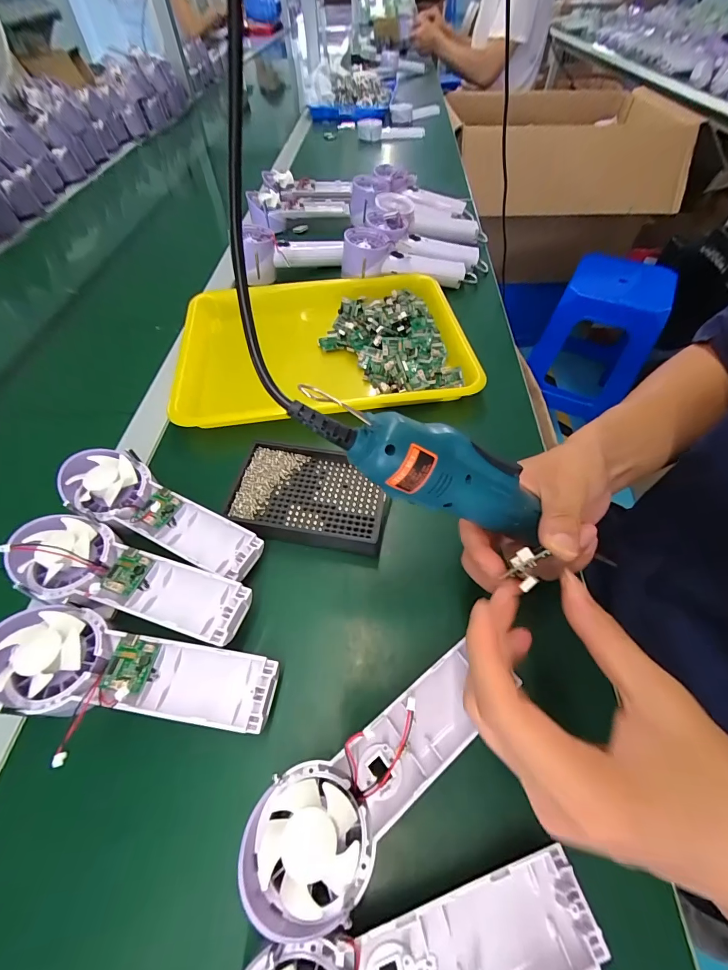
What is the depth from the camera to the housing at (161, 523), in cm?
30.1
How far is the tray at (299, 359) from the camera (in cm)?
46.6
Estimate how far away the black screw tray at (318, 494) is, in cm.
33.9
